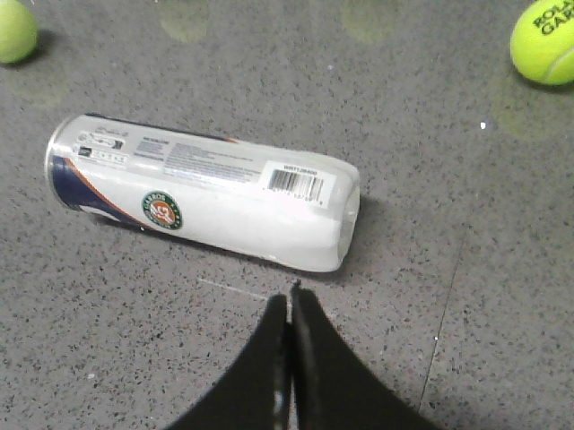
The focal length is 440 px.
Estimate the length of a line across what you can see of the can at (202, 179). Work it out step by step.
Actual size ≈ 7.1 cm
Opposite edges: (187, 238), (214, 136)
Size in the image = √((214 - 187)² + (238 - 136)²) = 106 px
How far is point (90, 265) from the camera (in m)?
0.331
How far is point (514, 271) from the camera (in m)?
0.290
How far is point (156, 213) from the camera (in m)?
0.291
